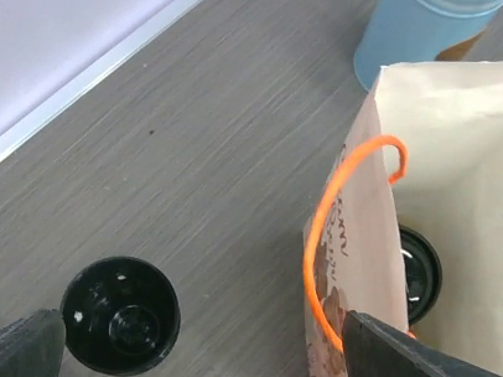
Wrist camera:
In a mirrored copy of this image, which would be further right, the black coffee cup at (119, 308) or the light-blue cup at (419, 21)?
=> the black coffee cup
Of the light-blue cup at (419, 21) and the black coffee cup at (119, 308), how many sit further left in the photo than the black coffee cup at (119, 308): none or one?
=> none
